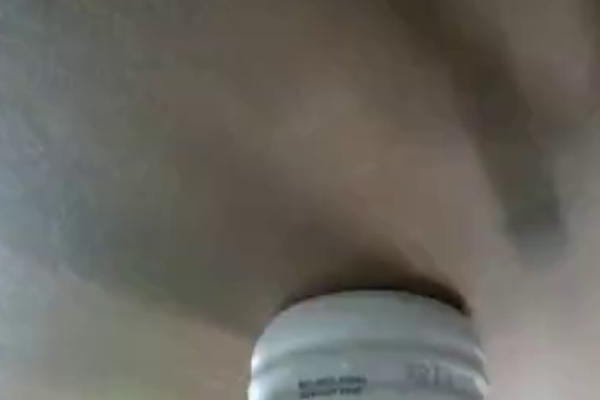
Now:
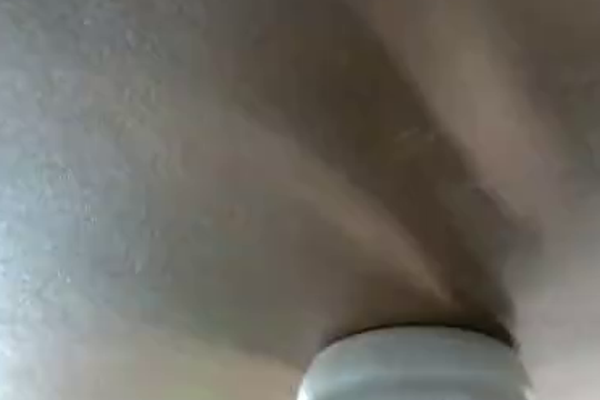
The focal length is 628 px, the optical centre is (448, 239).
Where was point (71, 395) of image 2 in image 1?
[3, 362]
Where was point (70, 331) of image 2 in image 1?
[4, 290]
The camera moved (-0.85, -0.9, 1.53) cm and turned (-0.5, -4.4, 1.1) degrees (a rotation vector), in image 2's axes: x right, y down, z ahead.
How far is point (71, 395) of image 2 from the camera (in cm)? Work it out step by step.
Same point in image 1: (3, 362)
Lens distortion: small
Without the rotation = (3, 362) rotated by (0.5, 4.4, -1.1) degrees = (75, 358)
Shift in y = 358 - 395 = -37 px
Pixels from centre = 358 - 239 = 119 px
Depth = (focal length · move down - pixels from centre · move ahead) / shift = (628 · (-0.9) - 119 · 1.53) / (-37) = (-565.2 - 182.07) / (-37) = -747.27 / (-37) = 20.2 cm
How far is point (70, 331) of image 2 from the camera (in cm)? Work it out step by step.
Same point in image 1: (4, 290)
Lens distortion: small
Without the rotation = (4, 290) rotated by (0.5, 4.4, -1.1) degrees = (74, 290)
Shift in y = 290 - 331 = -41 px
Pixels from centre = 290 - 239 = 51 px
Depth = (focal length · move down - pixels from centre · move ahead) / shift = (628 · (-0.9) - 51 · 1.53) / (-41) = (-565.2 - 78.03) / (-41) = -643.23 / (-41) = 15.7 cm
